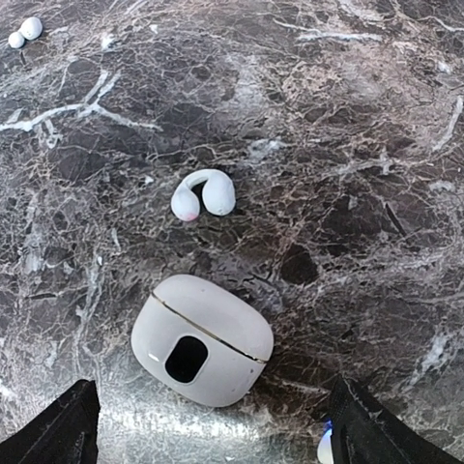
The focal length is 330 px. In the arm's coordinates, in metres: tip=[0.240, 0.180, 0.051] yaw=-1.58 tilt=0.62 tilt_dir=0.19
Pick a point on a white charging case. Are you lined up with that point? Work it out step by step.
White charging case: pixel (204, 342)
Where the gripper would land if lowered straight down: (222, 382)
Gap right in the image ≈ -0.007 m
Gap up in the image ≈ 0.015 m
Image right, in the arm's axes = (cos(yaw), sin(yaw)) = (cos(-1.58), sin(-1.58)) = (-0.009, -1.000)
Image up, in the arm's axes = (-sin(yaw), cos(yaw)) = (1.000, -0.009)
Move = gap right × image right + gap up × image up = -0.007 × (-0.009, -1.000) + 0.015 × (1.000, -0.009) = (0.015, 0.007) m
Goal = tip + move = (0.240, 0.180) + (0.015, 0.007) = (0.255, 0.187) m
Distance to move = √(0.015² + 0.007²) = 0.017 m
Lined up (within 0.02 m)? 0.017 < 0.02, so yes
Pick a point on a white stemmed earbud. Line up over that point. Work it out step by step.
White stemmed earbud: pixel (218, 192)
Where the gripper would land if lowered straight down: (222, 382)
Gap right in the image ≈ -0.003 m
Gap up in the image ≈ 0.074 m
Image right, in the arm's axes = (cos(yaw), sin(yaw)) = (cos(-1.58), sin(-1.58)) = (-0.009, -1.000)
Image up, in the arm's axes = (-sin(yaw), cos(yaw)) = (1.000, -0.009)
Move = gap right × image right + gap up × image up = -0.003 × (-0.009, -1.000) + 0.074 × (1.000, -0.009) = (0.074, 0.002) m
Goal = tip + move = (0.240, 0.180) + (0.074, 0.002) = (0.314, 0.182) m
Distance to move = √(0.074² + 0.002²) = 0.074 m
Already lined up (within 0.02 m)? 0.074 ≥ 0.02, so no
